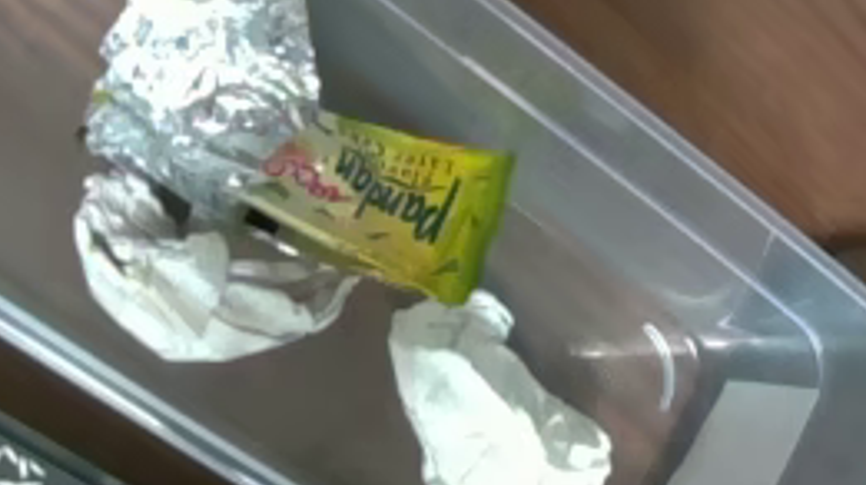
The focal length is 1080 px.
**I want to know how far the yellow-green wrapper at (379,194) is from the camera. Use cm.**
32.2

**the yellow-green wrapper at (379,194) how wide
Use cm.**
6.8

